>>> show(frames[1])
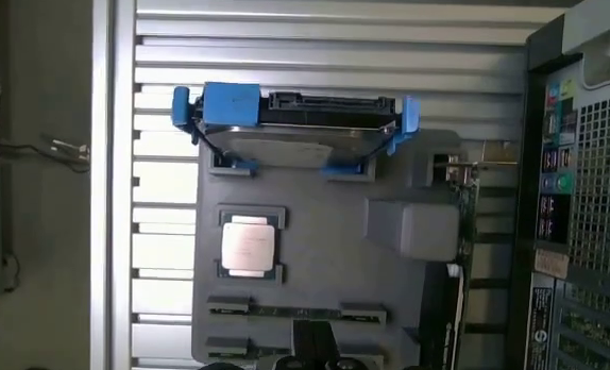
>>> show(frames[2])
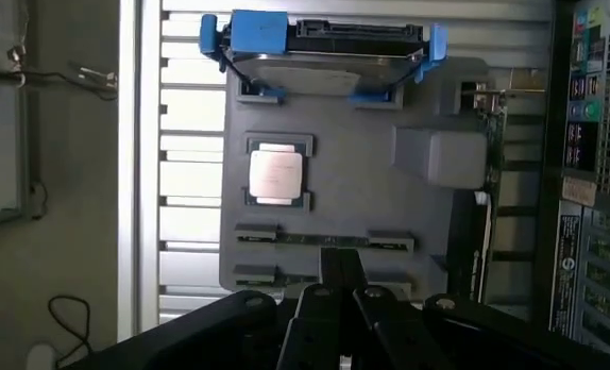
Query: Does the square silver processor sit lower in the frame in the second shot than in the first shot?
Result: No
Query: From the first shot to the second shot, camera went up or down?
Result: Down
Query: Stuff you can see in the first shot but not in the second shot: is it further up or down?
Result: Up
